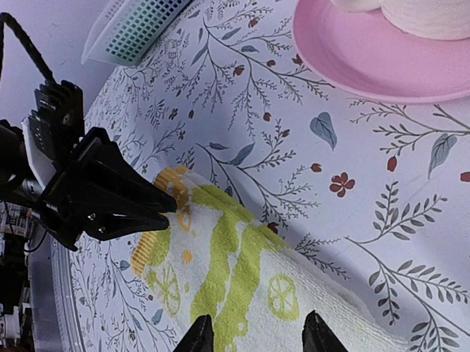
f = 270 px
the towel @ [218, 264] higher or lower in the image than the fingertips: Higher.
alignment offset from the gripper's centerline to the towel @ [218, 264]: Left: 0.028 m and down: 0.051 m.
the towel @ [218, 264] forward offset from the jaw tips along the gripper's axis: 0.094 m.
